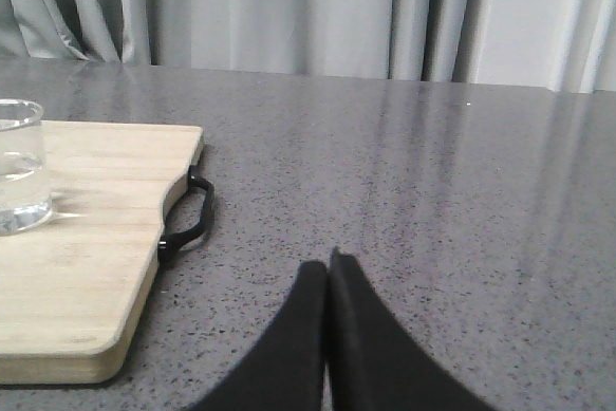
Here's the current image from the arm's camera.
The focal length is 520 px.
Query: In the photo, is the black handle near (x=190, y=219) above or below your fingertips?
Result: above
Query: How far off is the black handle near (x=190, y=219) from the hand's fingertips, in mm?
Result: 245 millimeters
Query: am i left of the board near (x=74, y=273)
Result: no
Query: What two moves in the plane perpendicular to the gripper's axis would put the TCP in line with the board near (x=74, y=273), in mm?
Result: 119 millimeters left, then 68 millimeters down
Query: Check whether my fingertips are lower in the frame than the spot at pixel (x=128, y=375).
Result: no
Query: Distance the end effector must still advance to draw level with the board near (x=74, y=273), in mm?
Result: 114 millimeters
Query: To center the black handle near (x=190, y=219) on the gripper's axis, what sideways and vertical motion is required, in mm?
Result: 90 millimeters left, then 90 millimeters down
